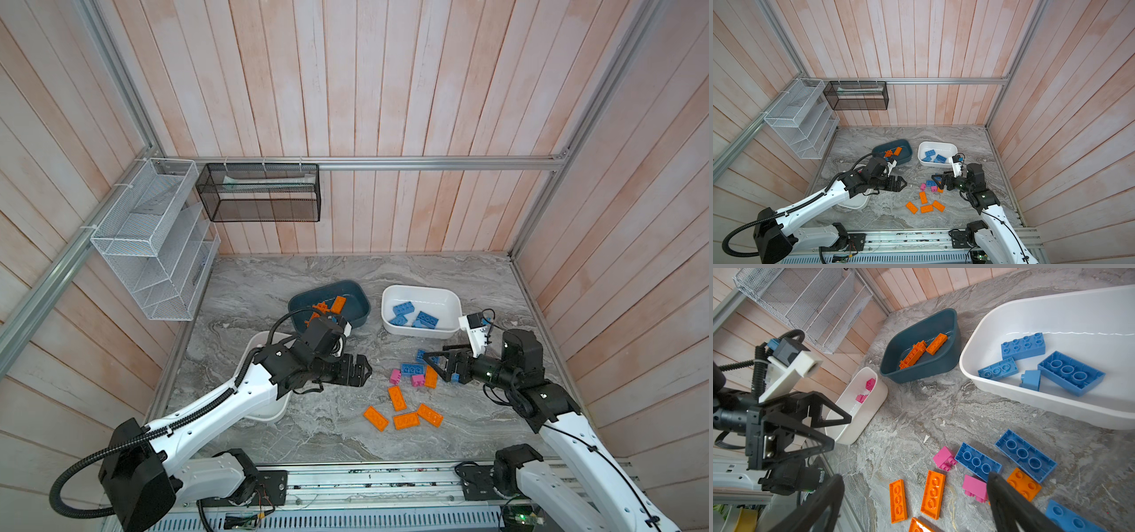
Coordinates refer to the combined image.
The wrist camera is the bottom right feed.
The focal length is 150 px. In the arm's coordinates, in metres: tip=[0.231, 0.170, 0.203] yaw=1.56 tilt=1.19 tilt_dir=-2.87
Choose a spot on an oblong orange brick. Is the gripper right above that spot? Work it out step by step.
Oblong orange brick: pixel (936, 343)
Spot straight below the gripper: (979, 497)
Error right in the image ~ -0.029 m
Error up in the image ~ 0.361 m
Image right, in the arm's axes = (cos(yaw), sin(yaw)) = (cos(1.56), sin(1.56)) = (0.011, 1.000)
Image up, in the arm's axes = (-sin(yaw), cos(yaw)) = (-1.000, 0.011)
Move = error right * image right + error up * image up = -0.029 * (0.011, 1.000) + 0.361 * (-1.000, 0.011) = (-0.361, -0.025) m
Goal = tip + move = (0.231, 0.170) + (-0.361, -0.025) = (-0.130, 0.145) m
Distance to move = sqrt((-0.361)**2 + (-0.025)**2) = 0.362 m
Lined up (within 0.02 m)? 0.362 >= 0.02, so no
